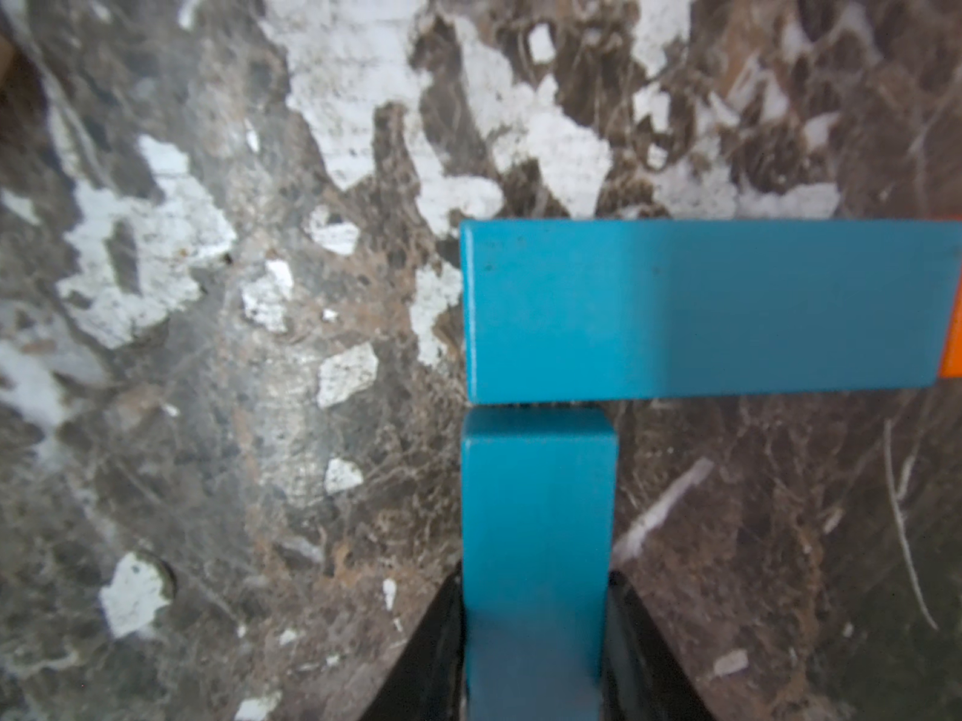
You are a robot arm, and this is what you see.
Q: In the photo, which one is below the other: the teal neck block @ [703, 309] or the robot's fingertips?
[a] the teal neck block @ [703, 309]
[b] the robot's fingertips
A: [b]
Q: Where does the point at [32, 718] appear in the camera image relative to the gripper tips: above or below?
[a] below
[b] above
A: [a]
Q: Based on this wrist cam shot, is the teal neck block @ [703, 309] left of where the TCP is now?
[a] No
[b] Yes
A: [a]
